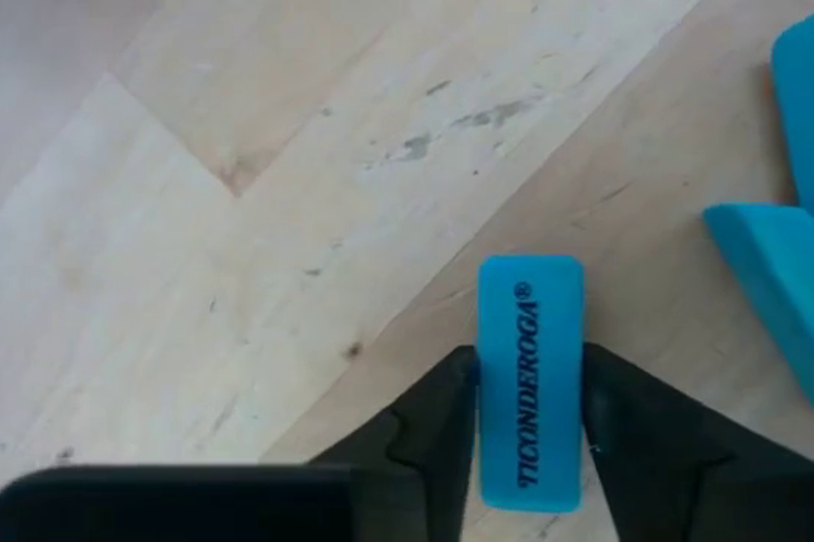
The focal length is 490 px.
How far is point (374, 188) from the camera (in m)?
0.113
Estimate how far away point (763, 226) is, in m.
0.086
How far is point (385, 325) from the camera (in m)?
0.117
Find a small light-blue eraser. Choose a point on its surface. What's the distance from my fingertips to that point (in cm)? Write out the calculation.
Where the fingertips would meet: at (524, 360), depth ≈ 11.0 cm
Small light-blue eraser: at (531, 378), depth ≈ 10.2 cm
Forward = object depth - fingertip depth = 10.2 - 11.0 = -0.8 cm
Right of the fingertips ≈ 0.1 cm
Down from the fingertips ≈ 0.3 cm
Total distance = sqrt(forward^2 + right^2 + down^2) = sqrt((-0.8)^2 + 0.1^2 + 0.3^2) = 0.9 cm
